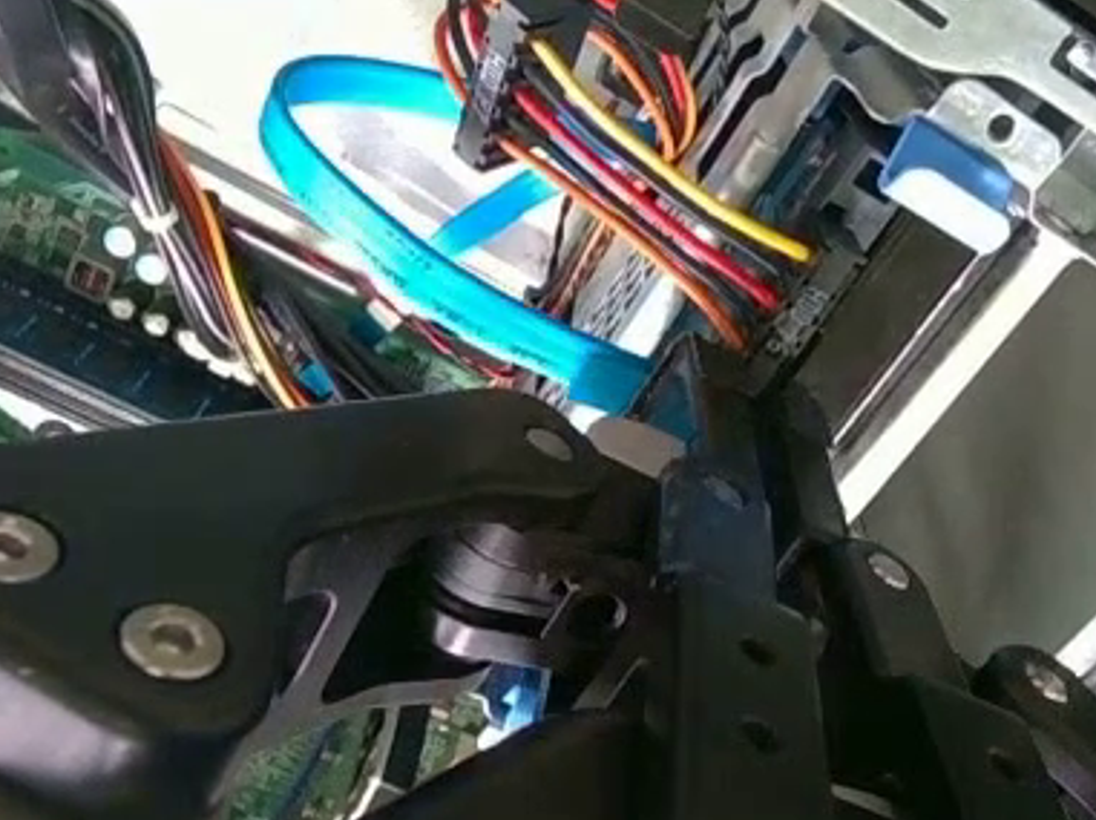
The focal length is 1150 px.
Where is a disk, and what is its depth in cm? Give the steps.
Location: (953, 176)
Endpoints: (892, 149), (1015, 224)
Size in the image = √((1015 - 892)² + (224 - 149)²) = 144 px
Physical size ≈ 1.8 cm
Distance = focal length × physical size / size in the image = 1150 × 1.8 / 144 = 14.4 cm
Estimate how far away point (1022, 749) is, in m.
0.097
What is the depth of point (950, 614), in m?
0.247
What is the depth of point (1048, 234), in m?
0.146
